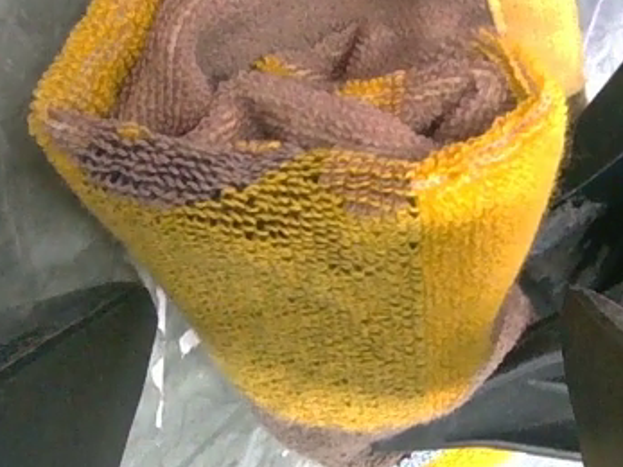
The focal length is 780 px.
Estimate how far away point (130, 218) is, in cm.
11.3
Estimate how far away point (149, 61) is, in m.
0.12
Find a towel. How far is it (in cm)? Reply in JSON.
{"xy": [311, 79], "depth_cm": 12.5}
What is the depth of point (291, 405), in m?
0.14
